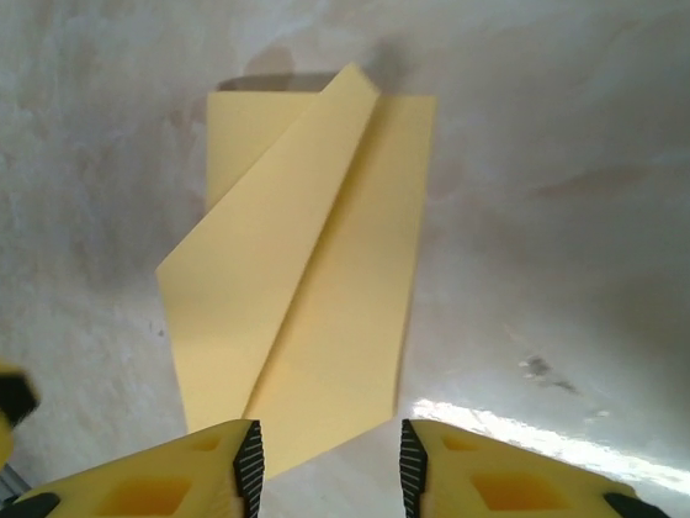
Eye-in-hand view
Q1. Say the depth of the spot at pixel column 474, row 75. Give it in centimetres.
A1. The spot at pixel column 474, row 75 sits about 12.3 cm away.

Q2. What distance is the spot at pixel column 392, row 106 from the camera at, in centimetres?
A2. About 13.9 cm.

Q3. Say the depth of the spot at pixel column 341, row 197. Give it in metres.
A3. It's about 0.154 m away.

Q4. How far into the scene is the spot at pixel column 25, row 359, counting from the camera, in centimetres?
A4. Estimated at 36.9 cm.

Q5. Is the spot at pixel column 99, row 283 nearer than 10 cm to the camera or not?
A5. No.

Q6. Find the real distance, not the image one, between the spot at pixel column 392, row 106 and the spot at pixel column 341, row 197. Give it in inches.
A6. Somewhere around 1.3 in.

